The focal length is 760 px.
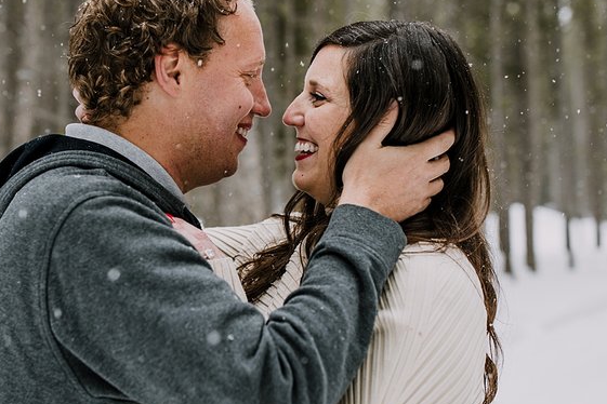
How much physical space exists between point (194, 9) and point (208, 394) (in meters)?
0.90

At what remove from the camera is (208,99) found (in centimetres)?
184

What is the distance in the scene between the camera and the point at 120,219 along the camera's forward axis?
1401 mm

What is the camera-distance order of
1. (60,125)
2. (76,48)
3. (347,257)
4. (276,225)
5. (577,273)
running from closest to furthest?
(347,257) → (76,48) → (276,225) → (60,125) → (577,273)

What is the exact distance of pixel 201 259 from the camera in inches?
57.6

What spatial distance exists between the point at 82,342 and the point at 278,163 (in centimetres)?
2362

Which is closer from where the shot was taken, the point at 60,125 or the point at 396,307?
the point at 396,307

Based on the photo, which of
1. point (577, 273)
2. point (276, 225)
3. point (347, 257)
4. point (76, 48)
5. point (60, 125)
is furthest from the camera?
point (577, 273)

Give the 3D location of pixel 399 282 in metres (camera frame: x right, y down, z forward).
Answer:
(0.21, 0.18, 1.69)

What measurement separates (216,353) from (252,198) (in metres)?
9.01

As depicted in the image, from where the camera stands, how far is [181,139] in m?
1.82

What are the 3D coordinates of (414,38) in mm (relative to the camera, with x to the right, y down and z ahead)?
(296, -438, 2075)

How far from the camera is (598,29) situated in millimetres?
30694

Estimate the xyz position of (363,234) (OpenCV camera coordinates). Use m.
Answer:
(0.12, 0.07, 1.59)

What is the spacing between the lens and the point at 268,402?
1.32m

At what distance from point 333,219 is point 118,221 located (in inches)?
19.2

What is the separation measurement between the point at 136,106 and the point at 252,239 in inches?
32.0

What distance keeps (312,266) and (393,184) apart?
0.35 metres

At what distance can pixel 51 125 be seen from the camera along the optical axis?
776 inches

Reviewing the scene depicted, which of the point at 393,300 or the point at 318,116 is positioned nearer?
the point at 393,300

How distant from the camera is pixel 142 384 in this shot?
1349 millimetres

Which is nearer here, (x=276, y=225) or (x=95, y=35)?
(x=95, y=35)

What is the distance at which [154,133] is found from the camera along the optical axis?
1.79m
